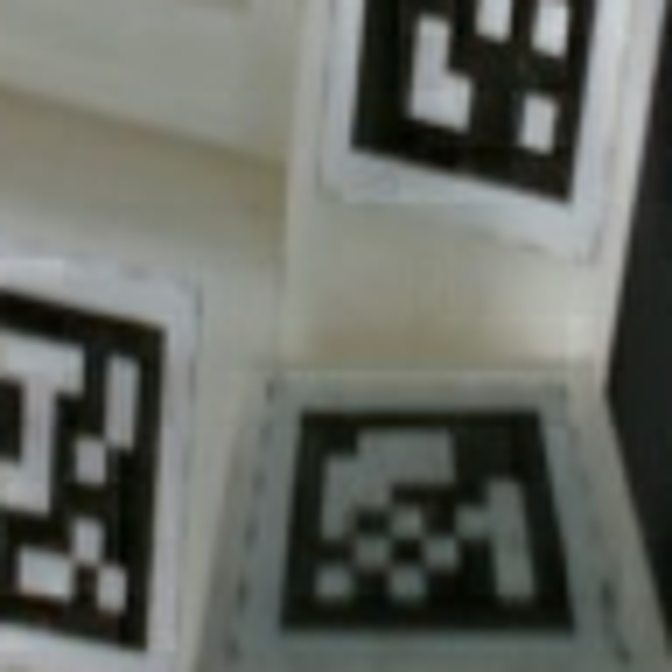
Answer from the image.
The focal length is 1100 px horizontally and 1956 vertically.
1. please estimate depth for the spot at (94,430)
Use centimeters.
10.4 cm from the camera.
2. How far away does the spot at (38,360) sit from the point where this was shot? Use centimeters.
Estimated at 10.3 cm.
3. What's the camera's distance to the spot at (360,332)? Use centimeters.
10.1 cm.
